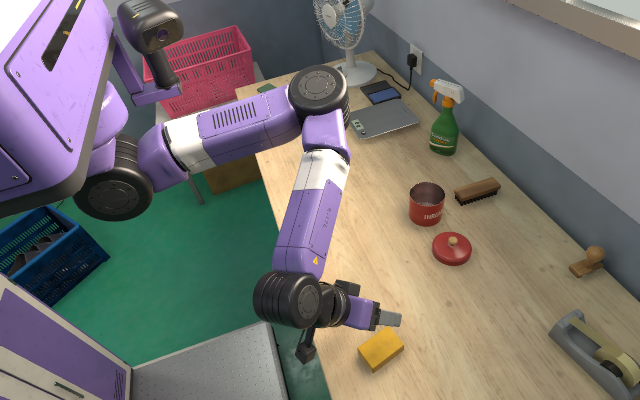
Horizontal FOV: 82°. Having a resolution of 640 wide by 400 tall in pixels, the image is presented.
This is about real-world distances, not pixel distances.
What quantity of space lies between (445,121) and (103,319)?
1.940 meters

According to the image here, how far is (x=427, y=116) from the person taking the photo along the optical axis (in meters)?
1.270

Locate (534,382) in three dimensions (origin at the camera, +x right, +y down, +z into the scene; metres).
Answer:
(0.391, 0.333, 0.671)

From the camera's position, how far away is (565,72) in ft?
2.449

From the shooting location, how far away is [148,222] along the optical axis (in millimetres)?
2395

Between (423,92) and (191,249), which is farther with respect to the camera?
(191,249)

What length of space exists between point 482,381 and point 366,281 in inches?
11.83

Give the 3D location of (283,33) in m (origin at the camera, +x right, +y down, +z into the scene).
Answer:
(-0.237, -1.081, 2.388)

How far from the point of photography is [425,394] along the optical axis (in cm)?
68.2

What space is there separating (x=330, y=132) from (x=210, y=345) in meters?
1.305

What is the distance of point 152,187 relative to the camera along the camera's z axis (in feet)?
2.096

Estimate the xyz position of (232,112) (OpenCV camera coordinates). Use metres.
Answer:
(-0.148, -0.148, 0.621)

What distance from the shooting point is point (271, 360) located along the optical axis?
1477mm

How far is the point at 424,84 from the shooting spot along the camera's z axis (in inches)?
52.02

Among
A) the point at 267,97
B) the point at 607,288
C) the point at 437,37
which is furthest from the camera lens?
the point at 437,37

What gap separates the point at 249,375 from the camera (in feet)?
4.751

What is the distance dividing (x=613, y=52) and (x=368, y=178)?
2.025 feet

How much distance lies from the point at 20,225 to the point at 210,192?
107.6cm

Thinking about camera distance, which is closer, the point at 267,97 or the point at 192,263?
the point at 267,97

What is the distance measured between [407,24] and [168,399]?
5.465 feet

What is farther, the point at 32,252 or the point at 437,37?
the point at 32,252

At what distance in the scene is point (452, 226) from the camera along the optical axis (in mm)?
936

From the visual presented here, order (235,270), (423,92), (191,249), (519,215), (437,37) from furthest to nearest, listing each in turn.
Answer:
(191,249) > (235,270) > (423,92) > (437,37) > (519,215)
